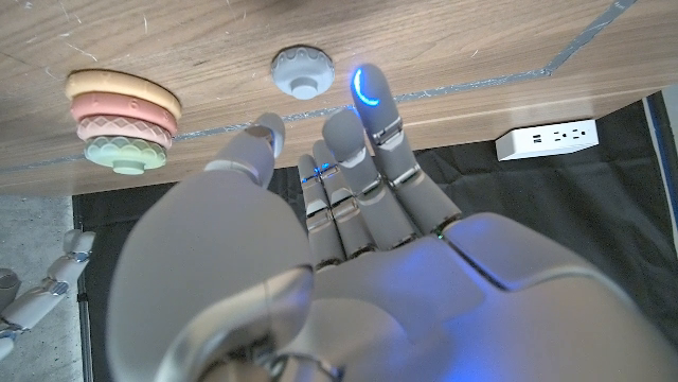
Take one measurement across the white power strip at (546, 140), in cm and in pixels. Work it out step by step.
Real size ≈ 5.2 cm
Endpoints: (545, 125), (548, 154)
Size in pixels = √((548 − 545)² + (154 − 125)²) = 29 px
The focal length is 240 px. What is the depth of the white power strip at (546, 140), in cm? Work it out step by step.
Depth = focal length × real size / size in pixels = 240 × 5.2 / 29 = 43.0 cm
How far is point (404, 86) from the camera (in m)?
0.280
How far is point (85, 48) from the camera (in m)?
0.188
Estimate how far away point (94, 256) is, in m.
0.785
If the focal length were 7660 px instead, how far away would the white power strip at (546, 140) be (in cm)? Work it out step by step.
Depth = focal length × real size / size in pixels = 7660 × 5.2 / 29 = 1373.5 cm
